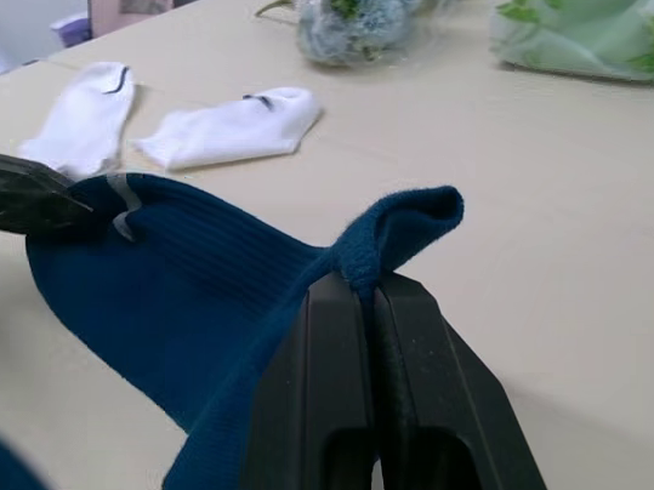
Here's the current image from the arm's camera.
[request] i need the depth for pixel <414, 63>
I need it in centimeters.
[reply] Around 44.9 cm.
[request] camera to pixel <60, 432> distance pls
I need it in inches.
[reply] Around 7.4 in.
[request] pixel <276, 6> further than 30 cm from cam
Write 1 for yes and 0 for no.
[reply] 1
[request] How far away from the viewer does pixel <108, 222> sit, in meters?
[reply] Around 0.204 m.
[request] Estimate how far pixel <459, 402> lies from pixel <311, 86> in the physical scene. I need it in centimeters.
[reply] Around 41.1 cm.
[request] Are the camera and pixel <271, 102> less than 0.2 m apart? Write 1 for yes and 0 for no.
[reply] 0
